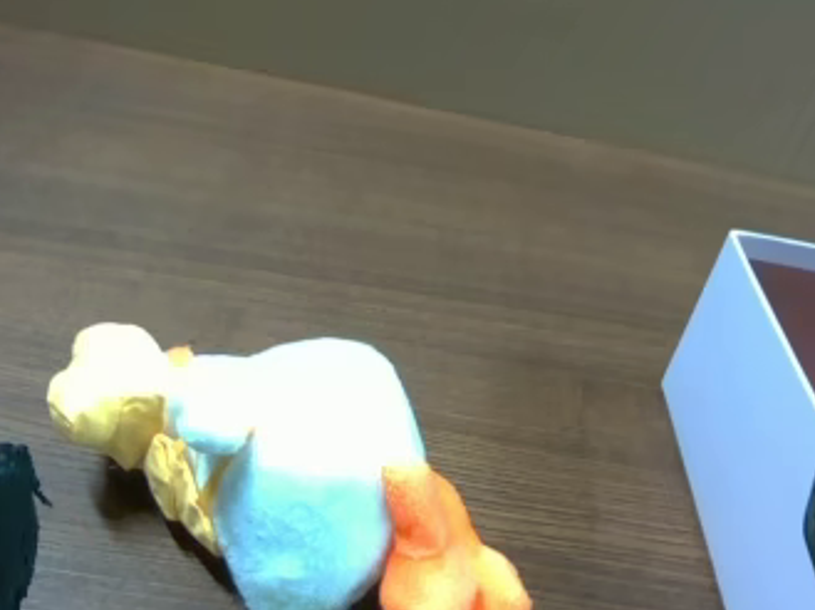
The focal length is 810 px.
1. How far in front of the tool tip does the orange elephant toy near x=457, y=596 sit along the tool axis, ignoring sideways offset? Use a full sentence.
Along the tool axis, the orange elephant toy near x=457, y=596 sits beyond the tool tip by 94 millimeters.
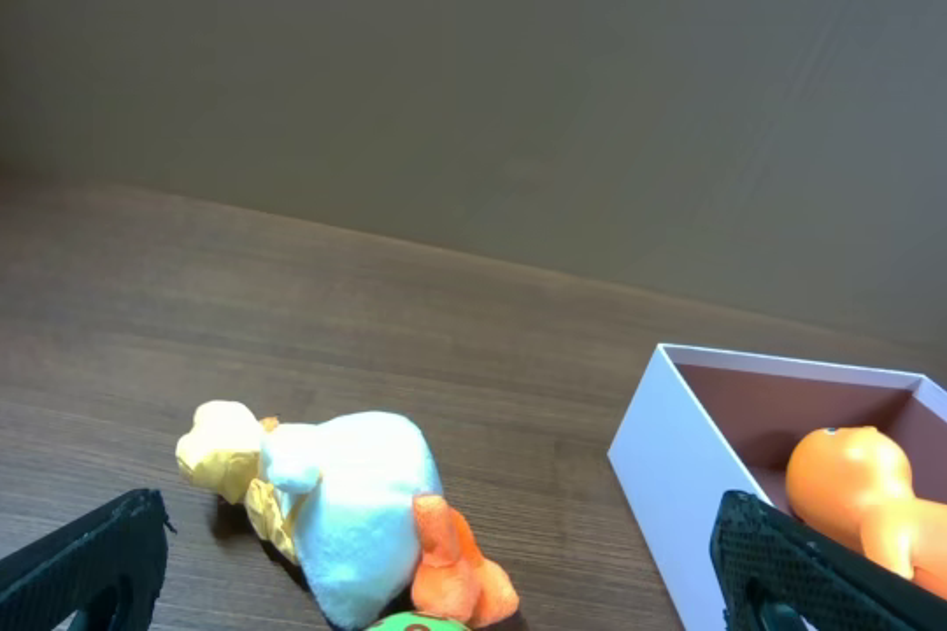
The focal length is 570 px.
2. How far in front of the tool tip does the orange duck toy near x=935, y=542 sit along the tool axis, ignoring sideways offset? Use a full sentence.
Along the tool axis, the orange duck toy near x=935, y=542 sits beyond the tool tip by 134 millimeters.
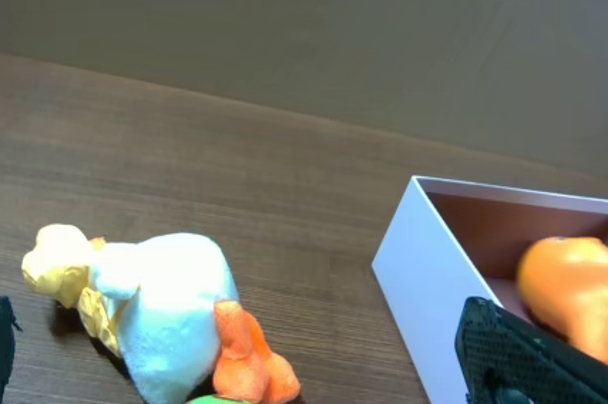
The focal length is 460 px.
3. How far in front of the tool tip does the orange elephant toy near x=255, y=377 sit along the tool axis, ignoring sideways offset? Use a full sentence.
Along the tool axis, the orange elephant toy near x=255, y=377 sits beyond the tool tip by 95 millimeters.
